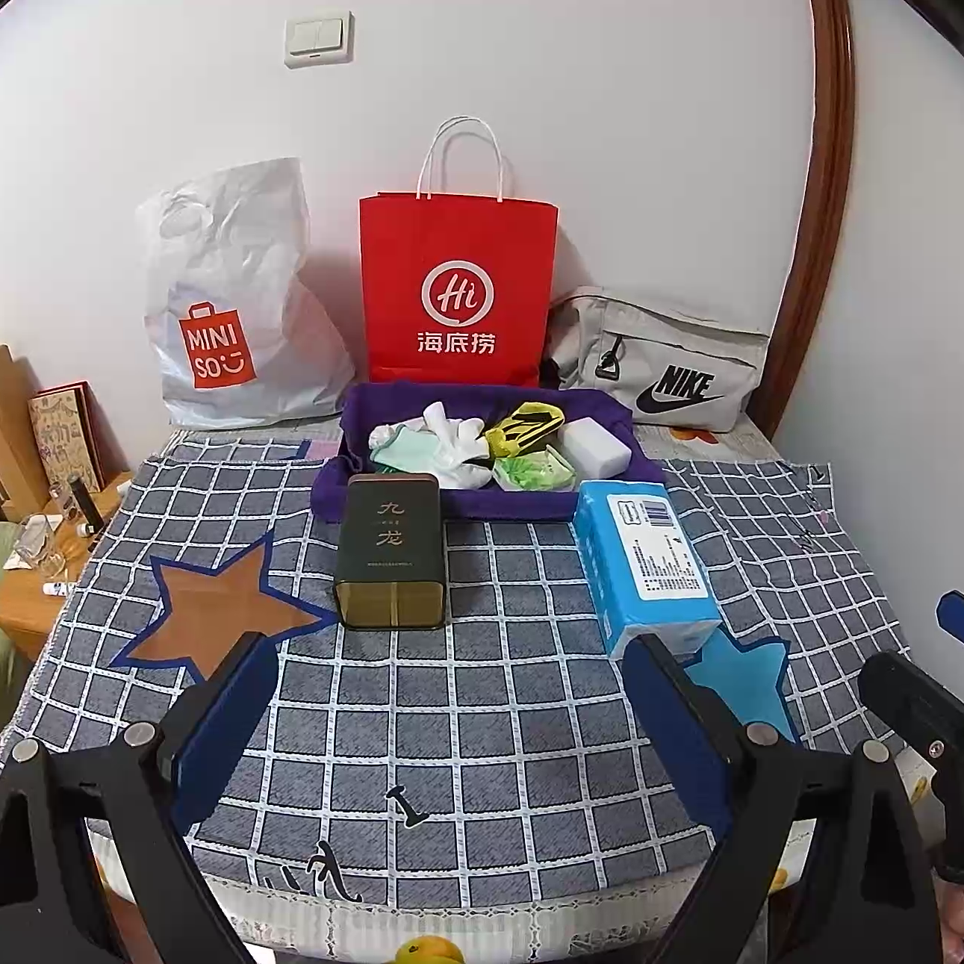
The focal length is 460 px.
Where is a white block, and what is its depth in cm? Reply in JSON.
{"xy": [596, 446], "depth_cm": 49.2}
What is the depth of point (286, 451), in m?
0.507
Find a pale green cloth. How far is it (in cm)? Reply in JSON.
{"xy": [410, 449], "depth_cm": 47.7}
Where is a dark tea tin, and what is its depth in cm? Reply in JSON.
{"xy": [391, 550], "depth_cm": 32.8}
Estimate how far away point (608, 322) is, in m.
0.538
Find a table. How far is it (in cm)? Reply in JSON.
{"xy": [533, 741], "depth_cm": 28.5}
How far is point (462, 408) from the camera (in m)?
0.574
